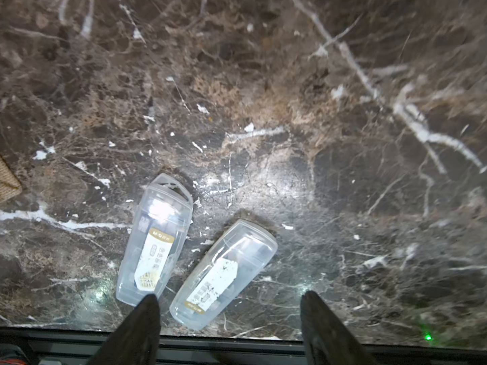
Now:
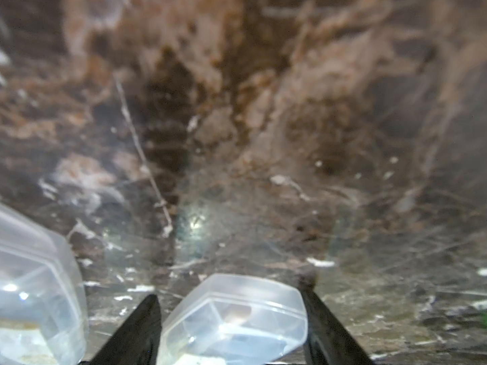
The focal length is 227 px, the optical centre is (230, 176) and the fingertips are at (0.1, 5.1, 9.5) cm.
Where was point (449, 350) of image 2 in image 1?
[376, 319]
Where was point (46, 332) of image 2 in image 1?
[173, 246]
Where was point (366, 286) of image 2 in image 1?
[310, 245]
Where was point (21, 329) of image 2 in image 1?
[166, 242]
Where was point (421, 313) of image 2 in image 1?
[343, 271]
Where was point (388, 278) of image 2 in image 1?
[317, 239]
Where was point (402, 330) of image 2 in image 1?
[340, 290]
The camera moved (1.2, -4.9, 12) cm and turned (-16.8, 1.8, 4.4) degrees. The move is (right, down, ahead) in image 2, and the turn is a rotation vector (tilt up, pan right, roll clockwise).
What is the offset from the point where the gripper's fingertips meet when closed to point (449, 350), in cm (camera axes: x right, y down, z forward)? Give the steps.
In image 1: (376, 319)
Lens distortion: small
Corrected for the turn = (376, 319) rotated by (16.8, -1.8, -4.4) degrees = (357, 228)
Parallax in y = 228 - 350 = -122 px
Pixels from centre = 228 - 176 = 52 px
Depth = (focal length * move down - pixels from centre * move ahead) / parallax = (227 * (-4.9) - 52 * 12) / (-122) = (-1112.3 - 624) / (-122) = -1736.3 / (-122) = 14.2 cm
Right of the camera ≈ 13.7 cm
Down from the camera ≈ 10.2 cm
From the fingertips = (right, down, depth) - fingertips = (13.7, 10.2, 14.2) - (0.1, 5.1, 9.5) = (13.6, 5.1, 4.7) cm
Between the fingers? no
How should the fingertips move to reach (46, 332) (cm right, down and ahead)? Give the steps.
In image 1: (173, 246)
Lens distortion: small
Corrected for the turn = (173, 246) rotated by (16.8, -1.8, -4.4) degrees = (171, 182)
Parallax in y = 182 - 332 = -150 px
Pixels from centre = 182 - 176 = 6 px
Depth = (focal length * move down - pixels from centre * move ahead) / parallax = (227 * (-4.9) - 6 * 12) / (-150) = (-1112.3 - 72) / (-150) = -1184.3 / (-150) = 7.9 cm
Right of the camera ≈ -6.4 cm
Down from the camera ≈ 5.1 cm
From the fingertips = (right, down, depth) - fingertips = (-6.4, 5.1, 7.9) - (0.1, 5.1, 9.5) = (-6.5, 0.0, -1.6) cm
Between the fingers? no
